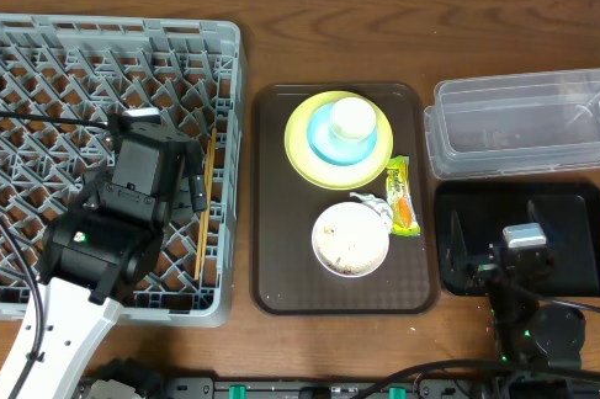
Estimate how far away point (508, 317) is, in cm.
67.1
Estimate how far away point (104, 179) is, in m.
0.619
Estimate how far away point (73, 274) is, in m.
0.447
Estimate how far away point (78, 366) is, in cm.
44.8
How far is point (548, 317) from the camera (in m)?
0.594
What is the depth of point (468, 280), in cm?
71.5
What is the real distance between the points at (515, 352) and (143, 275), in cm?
44.1
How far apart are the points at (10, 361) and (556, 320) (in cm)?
52.3
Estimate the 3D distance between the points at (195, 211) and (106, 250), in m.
0.192
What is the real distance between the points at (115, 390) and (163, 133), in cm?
33.4
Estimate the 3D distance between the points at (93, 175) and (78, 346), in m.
0.249
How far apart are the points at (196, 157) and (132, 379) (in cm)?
28.4
